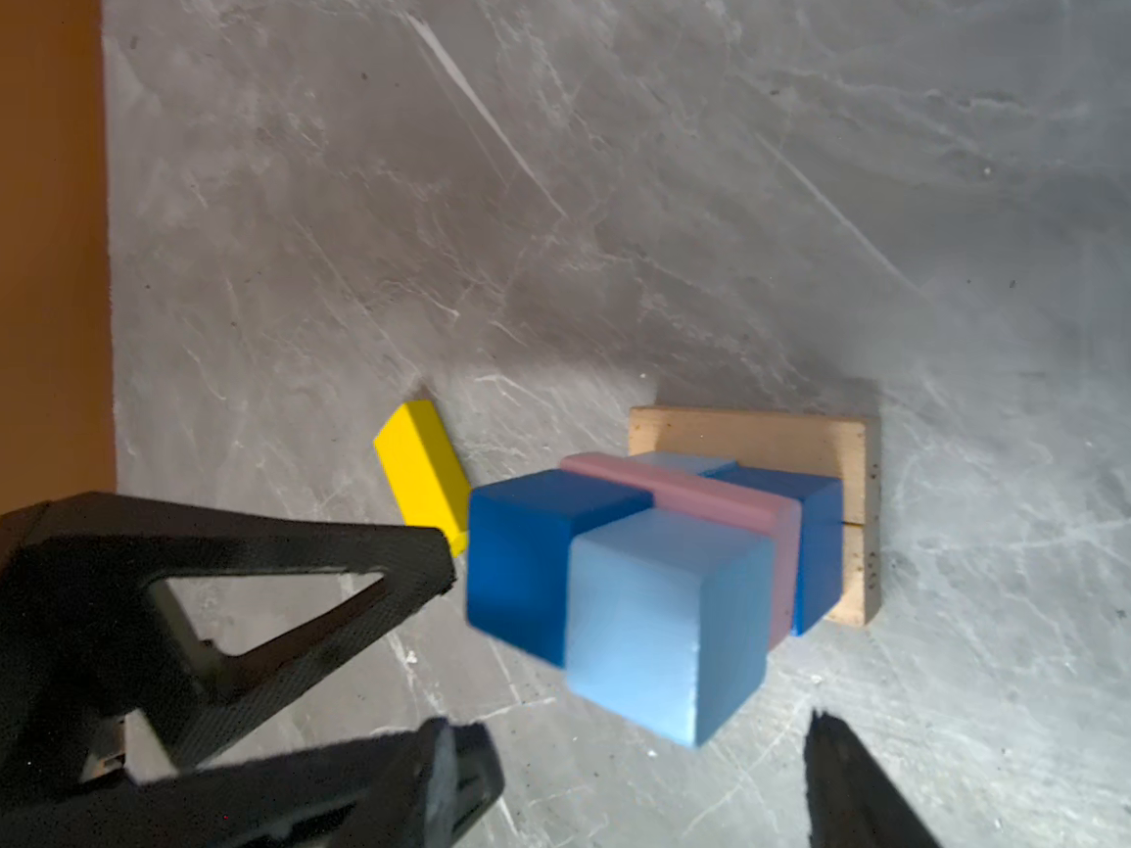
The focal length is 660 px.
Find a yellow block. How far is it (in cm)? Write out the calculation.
Pixel: (421, 464)
Edge pixels: (398, 408), (456, 553)
Size in pixels = sqrt((456 - 398)^2 + (553 - 408)^2) = 156 px
True size ≈ 6.3 cm
Depth = focal length * true size / size in pixels = 660 * 6.3 / 156 = 26.7 cm
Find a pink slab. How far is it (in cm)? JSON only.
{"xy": [701, 497], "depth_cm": 14.5}
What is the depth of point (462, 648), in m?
0.287
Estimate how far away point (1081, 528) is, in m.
0.154
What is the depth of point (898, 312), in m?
0.176
